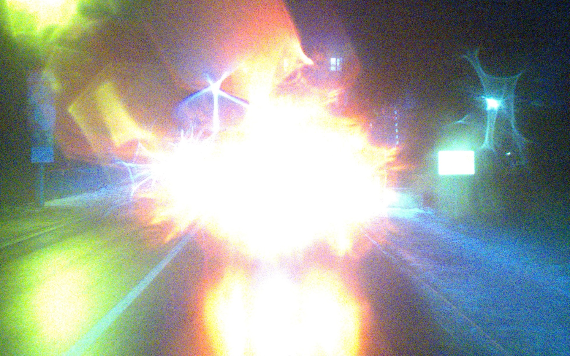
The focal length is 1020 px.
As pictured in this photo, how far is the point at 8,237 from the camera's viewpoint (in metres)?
18.1

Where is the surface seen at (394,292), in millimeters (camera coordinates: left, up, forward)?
(-1273, -1342, 11614)

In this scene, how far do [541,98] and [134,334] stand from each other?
1886 centimetres

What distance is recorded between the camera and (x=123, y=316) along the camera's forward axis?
973 centimetres

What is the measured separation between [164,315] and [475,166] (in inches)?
681

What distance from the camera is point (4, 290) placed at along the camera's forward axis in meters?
11.7

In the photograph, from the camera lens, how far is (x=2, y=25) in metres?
24.1

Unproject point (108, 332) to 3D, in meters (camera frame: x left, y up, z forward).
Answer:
(1.54, -1.39, 8.98)

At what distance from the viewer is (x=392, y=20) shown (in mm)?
51854

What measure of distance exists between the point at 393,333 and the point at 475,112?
1742 cm

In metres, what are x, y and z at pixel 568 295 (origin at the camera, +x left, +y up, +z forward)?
(-3.03, -1.28, 10.79)

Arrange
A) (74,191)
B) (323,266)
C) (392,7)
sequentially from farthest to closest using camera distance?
(392,7)
(74,191)
(323,266)

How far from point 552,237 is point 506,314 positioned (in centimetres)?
954

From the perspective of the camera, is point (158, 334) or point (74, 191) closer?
point (158, 334)

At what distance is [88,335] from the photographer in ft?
28.2

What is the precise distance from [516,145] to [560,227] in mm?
6694

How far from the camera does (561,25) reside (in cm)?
2527

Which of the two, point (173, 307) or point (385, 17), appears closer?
point (173, 307)

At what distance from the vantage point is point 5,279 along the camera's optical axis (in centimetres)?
1283

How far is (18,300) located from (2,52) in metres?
14.5

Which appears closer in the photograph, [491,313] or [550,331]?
[550,331]

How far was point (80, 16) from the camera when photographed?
27.3 m

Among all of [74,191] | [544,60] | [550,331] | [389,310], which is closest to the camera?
[550,331]
